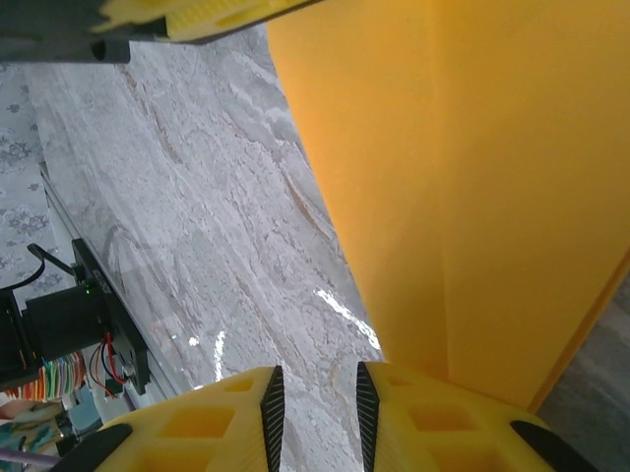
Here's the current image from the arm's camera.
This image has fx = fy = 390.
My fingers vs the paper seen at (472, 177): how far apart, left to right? Right: 2.8 centimetres.
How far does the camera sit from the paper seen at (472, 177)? About 7.1 centimetres.
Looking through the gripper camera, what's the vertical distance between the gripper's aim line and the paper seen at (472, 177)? Up: 5.1 centimetres.
